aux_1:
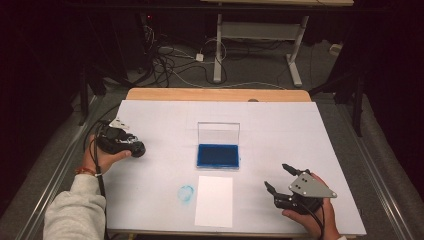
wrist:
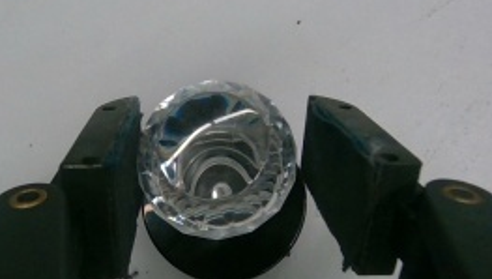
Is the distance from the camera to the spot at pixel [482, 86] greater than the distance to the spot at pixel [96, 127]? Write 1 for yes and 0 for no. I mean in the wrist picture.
1
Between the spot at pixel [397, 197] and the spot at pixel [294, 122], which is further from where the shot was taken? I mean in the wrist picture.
spot at pixel [294, 122]
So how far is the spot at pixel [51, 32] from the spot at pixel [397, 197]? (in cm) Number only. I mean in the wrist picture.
16.0
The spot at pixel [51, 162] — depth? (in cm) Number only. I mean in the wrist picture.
15.5
